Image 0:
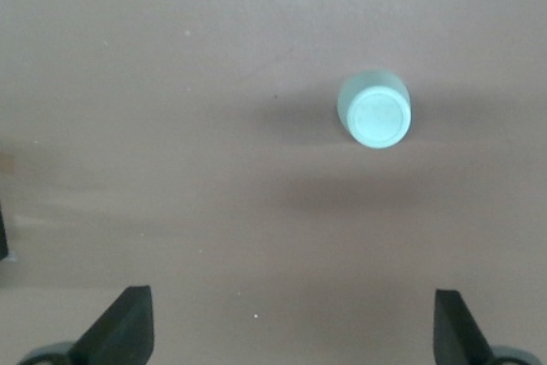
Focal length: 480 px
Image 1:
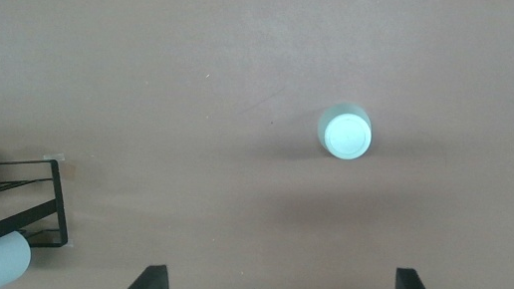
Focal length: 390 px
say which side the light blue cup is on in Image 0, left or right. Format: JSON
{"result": "right"}

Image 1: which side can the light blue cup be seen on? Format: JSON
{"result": "right"}

